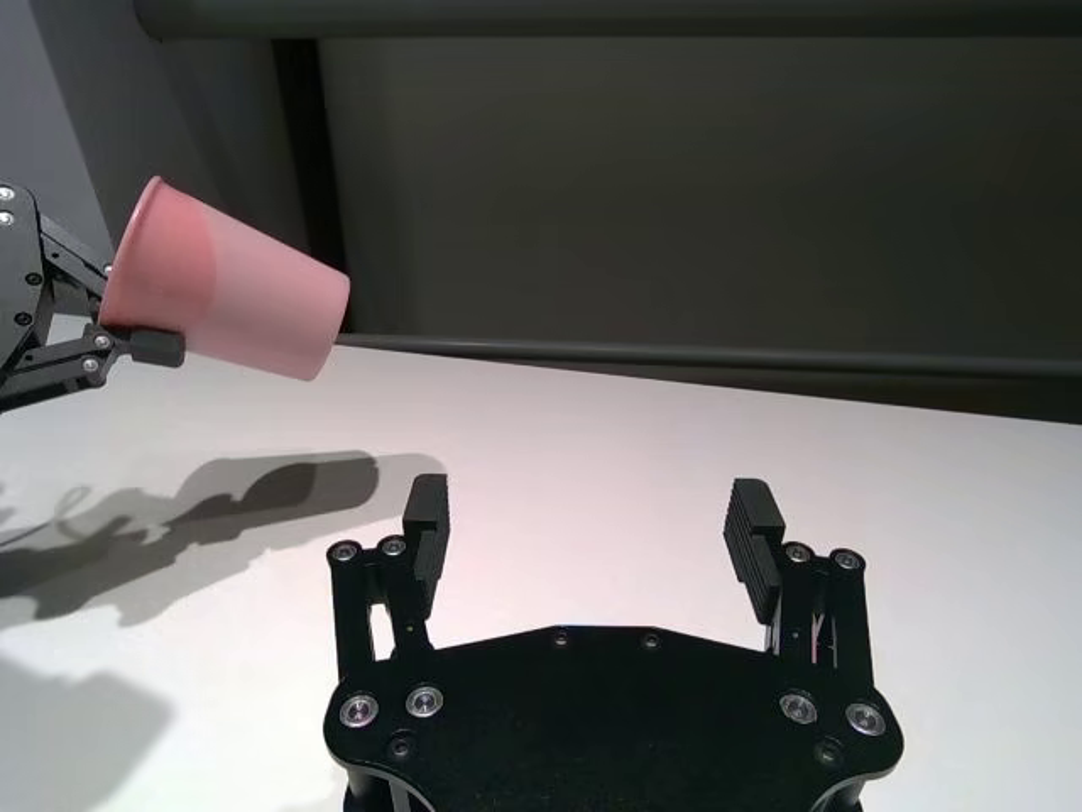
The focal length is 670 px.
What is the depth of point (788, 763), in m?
0.097
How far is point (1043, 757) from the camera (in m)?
0.228
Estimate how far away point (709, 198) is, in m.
0.853
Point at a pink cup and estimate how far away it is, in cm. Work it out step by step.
Location: (254, 303)
Endpoints: (206, 354), (249, 227)
Span in the image = sqrt((249 - 206)^2 + (354 - 227)^2) = 134 px
Real span ≈ 5.5 cm
Depth = focal length * real span / span in the image = 670 * 5.5 / 134 = 27.5 cm
